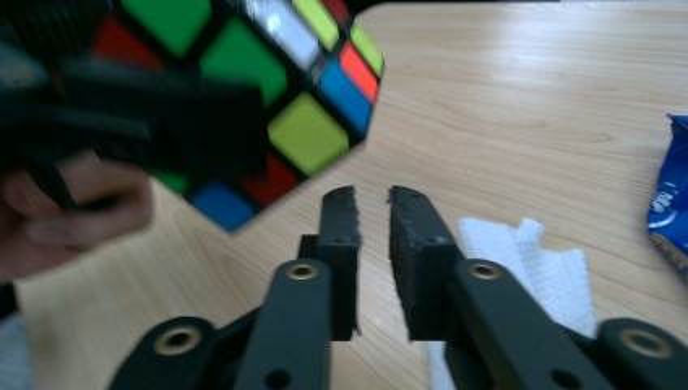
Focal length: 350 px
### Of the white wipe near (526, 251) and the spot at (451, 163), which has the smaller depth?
The white wipe near (526, 251) sits closer.

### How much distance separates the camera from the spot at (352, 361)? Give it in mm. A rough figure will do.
The depth is 169mm.

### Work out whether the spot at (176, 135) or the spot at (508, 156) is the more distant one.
The more distant is the spot at (508, 156).

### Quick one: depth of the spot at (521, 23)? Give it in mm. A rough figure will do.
Its depth is about 401mm.

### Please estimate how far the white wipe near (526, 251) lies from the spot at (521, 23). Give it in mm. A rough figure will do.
~331mm

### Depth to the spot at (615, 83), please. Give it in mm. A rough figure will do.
About 276mm.

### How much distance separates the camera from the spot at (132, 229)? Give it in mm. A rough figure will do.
Looks like 162mm.

